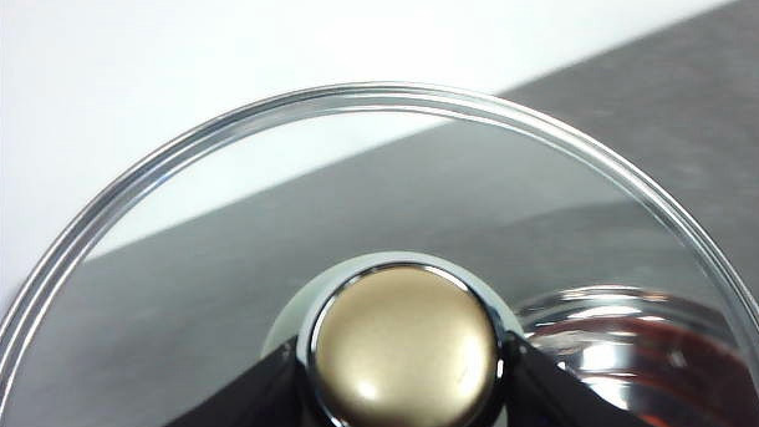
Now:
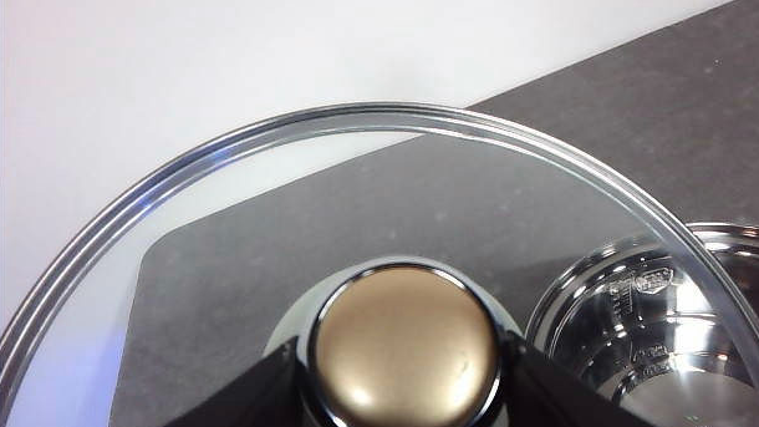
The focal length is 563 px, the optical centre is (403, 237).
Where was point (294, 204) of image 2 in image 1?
[199, 245]
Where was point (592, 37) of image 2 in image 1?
[509, 77]
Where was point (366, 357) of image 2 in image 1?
moved
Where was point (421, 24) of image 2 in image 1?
[335, 58]
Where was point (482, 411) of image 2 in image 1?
moved
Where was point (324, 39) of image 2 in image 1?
[231, 70]
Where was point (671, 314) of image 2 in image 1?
[589, 370]
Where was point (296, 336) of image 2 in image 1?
on the gripper
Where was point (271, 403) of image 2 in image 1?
on the gripper
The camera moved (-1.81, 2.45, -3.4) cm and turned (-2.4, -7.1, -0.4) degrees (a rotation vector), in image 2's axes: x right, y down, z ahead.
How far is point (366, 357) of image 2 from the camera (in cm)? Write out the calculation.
In image 1: it moved, so can't triangulate
Depth by eye ≈ 10.8 cm
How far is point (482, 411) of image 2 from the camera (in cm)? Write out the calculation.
In image 1: it moved, so can't triangulate
Depth by eye ≈ 10.5 cm
